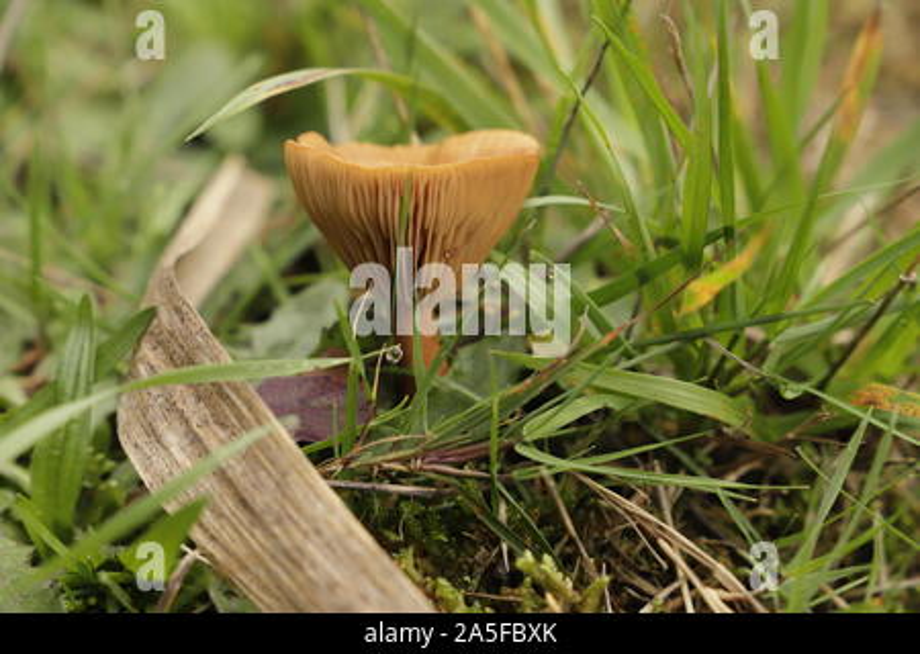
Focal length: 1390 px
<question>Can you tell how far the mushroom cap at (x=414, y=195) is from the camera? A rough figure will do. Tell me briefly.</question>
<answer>In camera coordinates, the mushroom cap at (x=414, y=195) has a depth of 9 inches.</answer>
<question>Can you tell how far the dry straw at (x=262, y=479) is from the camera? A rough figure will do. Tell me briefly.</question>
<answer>In camera coordinates, the dry straw at (x=262, y=479) has a depth of 8 inches.</answer>
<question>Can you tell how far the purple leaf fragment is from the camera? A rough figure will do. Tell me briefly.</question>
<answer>In camera coordinates, the purple leaf fragment has a depth of 9 inches.</answer>
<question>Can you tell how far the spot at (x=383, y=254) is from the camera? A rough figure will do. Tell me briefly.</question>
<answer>In camera coordinates, the spot at (x=383, y=254) has a depth of 9 inches.</answer>
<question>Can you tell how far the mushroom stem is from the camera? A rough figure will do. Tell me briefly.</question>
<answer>In camera coordinates, the mushroom stem has a depth of 9 inches.</answer>
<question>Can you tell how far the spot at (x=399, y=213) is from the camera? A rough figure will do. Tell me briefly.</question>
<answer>In camera coordinates, the spot at (x=399, y=213) has a depth of 9 inches.</answer>
